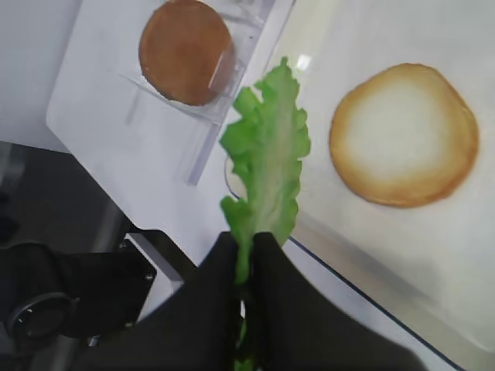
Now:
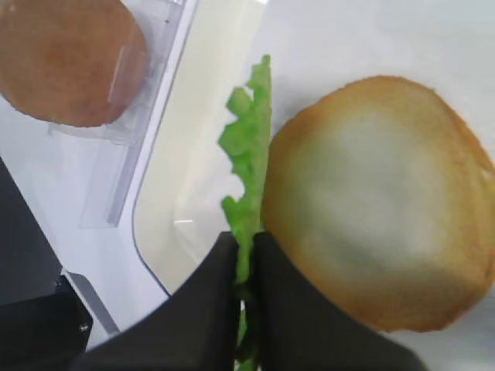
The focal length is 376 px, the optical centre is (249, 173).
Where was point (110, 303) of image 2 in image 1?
[183, 244]
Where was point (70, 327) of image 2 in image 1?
[136, 275]
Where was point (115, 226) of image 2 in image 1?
[194, 184]
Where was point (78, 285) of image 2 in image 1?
[143, 245]
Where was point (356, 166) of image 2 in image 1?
[393, 112]
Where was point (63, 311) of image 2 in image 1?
[130, 263]
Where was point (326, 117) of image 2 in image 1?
[374, 86]
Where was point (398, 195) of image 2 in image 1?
[418, 125]
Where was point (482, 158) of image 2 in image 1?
[463, 103]
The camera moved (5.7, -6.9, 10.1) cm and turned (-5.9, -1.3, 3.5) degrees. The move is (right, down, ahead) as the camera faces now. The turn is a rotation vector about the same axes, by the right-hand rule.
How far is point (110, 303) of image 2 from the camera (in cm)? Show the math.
In image 1: (183, 244)
Lens distortion: small
With the camera's turn undone = (183, 244) rotated by (5.9, 1.3, -3.5) degrees = (196, 208)
Parallax in y = 208 - 303 = -95 px
Pixels from centre = 208 - 173 = 35 px
Depth = (focal length * move down - pixels from centre * move ahead) / parallax = (376 * (-6.9) - 35 * 10.1) / (-95) = (-2594.4 - 353.5) / (-95) = -2947.9 / (-95) = 31.0 cm
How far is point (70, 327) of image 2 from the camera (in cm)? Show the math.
In image 1: (136, 275)
Lens distortion: small
With the camera's turn undone = (136, 275) rotated by (5.9, 1.3, -3.5) degrees = (153, 240)
Parallax in y = 240 - 327 = -87 px
Pixels from centre = 240 - 173 = 67 px
Depth = (focal length * move down - pixels from centre * move ahead) / parallax = (376 * (-6.9) - 67 * 10.1) / (-87) = (-2594.4 - 676.7) / (-87) = -3271.1 / (-87) = 37.6 cm
